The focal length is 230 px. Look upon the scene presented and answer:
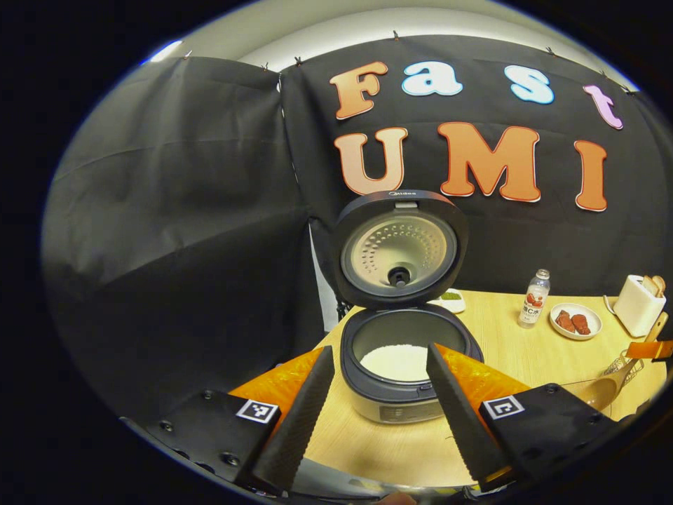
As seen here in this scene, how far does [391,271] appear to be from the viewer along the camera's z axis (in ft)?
1.263

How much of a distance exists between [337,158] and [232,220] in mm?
522

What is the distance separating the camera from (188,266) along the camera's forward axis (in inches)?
22.87

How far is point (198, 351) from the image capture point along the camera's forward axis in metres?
0.599

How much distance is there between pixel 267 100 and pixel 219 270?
2.885 feet

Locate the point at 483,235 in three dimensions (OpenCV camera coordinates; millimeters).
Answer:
(497, -70, 645)

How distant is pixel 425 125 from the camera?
61.3cm

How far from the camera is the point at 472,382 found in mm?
78

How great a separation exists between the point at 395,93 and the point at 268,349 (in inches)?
51.92

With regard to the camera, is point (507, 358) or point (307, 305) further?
point (307, 305)

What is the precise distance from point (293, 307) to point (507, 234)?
98.6cm

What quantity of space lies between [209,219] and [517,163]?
101.3cm

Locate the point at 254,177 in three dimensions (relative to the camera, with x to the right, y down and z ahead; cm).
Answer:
(-33.1, -32.9, 80.2)

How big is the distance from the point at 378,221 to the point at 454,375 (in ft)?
0.846

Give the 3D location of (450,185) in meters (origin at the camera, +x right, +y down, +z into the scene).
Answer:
(0.373, -0.260, 0.651)

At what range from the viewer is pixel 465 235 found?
11.86 inches

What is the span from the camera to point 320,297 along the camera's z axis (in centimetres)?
126.4

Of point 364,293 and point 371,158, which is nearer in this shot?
point 364,293

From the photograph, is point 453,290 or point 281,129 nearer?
point 453,290

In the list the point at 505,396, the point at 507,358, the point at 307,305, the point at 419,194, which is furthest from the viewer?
the point at 307,305

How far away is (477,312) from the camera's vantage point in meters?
0.563

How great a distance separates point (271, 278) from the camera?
0.911 m

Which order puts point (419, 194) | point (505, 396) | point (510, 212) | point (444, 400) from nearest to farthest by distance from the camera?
point (505, 396) < point (444, 400) < point (419, 194) < point (510, 212)
